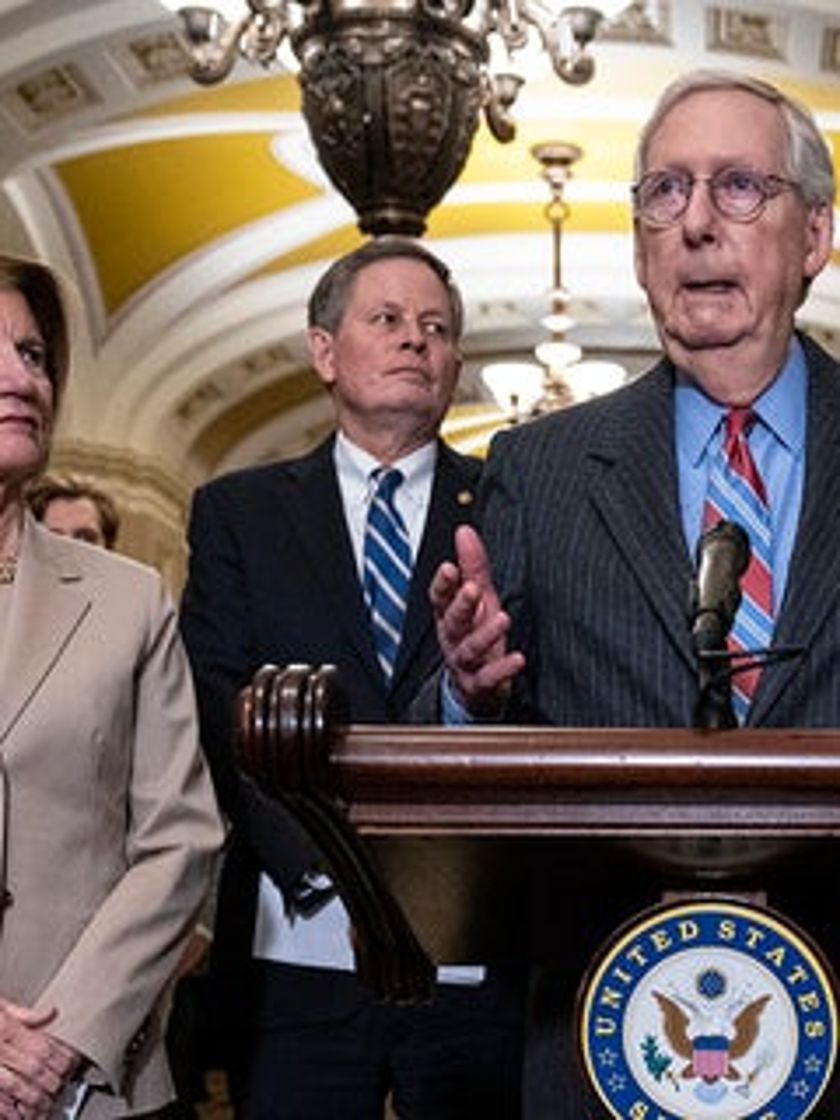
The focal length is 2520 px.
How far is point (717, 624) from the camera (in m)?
1.614
